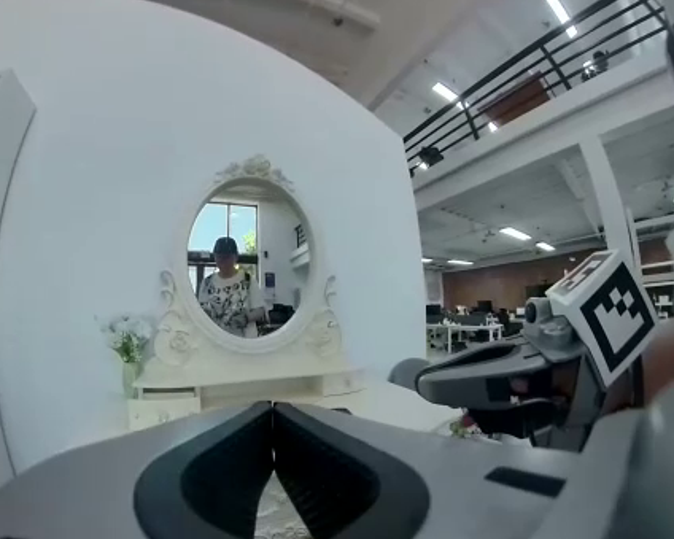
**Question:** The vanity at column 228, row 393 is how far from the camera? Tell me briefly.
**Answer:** Around 24.9 inches.

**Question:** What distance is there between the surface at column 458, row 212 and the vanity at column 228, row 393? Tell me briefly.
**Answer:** About 171.4 inches.

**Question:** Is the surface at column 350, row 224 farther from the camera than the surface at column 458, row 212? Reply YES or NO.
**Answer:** NO

